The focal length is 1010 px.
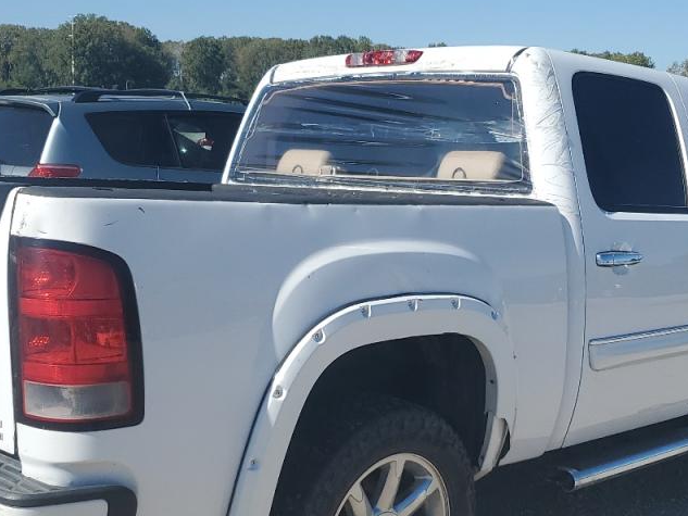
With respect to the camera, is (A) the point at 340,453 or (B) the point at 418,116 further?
(B) the point at 418,116

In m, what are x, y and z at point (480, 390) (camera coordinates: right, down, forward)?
(0.46, 0.44, 3.36)

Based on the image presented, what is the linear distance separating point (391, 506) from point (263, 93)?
2420mm

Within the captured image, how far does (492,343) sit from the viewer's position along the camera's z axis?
319 centimetres

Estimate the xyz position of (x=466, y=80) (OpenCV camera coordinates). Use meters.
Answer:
(0.48, -0.69, 4.04)

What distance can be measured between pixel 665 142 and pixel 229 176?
1961 mm

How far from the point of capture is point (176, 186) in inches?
137

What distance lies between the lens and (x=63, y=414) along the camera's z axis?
2.35m

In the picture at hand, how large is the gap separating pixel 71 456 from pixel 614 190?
2.38 meters

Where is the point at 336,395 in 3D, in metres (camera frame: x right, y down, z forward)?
(-0.02, 0.43, 3.10)

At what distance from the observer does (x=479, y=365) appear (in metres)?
3.36

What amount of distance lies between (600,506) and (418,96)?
2.04 metres

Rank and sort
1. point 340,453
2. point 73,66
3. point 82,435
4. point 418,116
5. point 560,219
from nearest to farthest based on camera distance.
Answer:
point 82,435 → point 340,453 → point 560,219 → point 418,116 → point 73,66

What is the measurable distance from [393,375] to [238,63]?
79.6 metres

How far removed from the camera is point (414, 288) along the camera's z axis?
2.98 m

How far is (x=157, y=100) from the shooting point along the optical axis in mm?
8300

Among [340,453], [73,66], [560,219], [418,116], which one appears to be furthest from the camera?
[73,66]

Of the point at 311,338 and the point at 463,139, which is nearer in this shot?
the point at 311,338

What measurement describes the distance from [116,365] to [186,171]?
229 inches

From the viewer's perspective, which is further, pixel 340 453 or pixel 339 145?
pixel 339 145

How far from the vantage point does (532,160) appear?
3.74 m

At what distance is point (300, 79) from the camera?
15.5 ft

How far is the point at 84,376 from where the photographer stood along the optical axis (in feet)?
7.71
